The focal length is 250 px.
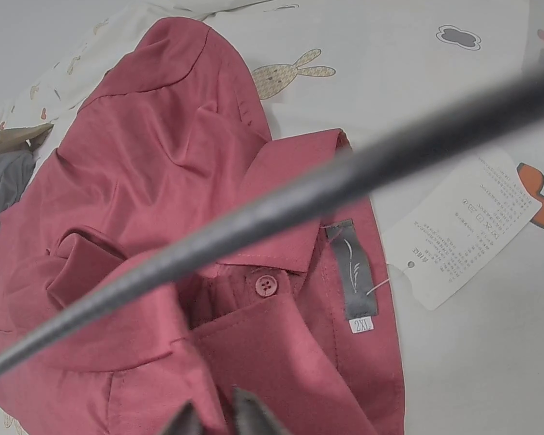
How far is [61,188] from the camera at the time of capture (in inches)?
8.62

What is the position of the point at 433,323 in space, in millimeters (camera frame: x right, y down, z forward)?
(81, 47, 107)

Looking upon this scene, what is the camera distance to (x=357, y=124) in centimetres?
17.8

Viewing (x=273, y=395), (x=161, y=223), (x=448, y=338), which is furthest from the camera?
(x=161, y=223)

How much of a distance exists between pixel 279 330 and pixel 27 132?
0.814m

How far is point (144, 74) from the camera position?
21.2 centimetres

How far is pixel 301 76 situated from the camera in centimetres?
22.5

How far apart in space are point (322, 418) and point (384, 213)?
0.356 ft

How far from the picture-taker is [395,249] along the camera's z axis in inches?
5.05

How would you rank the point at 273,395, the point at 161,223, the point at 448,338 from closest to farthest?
the point at 273,395, the point at 448,338, the point at 161,223

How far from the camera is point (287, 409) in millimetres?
75

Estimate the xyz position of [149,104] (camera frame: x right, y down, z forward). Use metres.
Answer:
(-0.104, -0.105, 0.204)

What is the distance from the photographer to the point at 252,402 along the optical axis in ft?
0.231

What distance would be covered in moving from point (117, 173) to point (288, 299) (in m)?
0.204

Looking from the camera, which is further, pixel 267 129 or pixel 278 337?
pixel 267 129

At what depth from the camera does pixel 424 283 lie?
0.116 metres

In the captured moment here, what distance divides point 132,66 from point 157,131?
0.082 metres

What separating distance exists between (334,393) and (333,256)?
6.6 cm

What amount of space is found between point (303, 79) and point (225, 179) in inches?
5.21

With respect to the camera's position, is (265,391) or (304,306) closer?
(265,391)

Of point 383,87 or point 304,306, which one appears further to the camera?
point 383,87

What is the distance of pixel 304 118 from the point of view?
0.640 ft

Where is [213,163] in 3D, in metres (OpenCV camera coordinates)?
(-0.040, -0.038, 0.174)
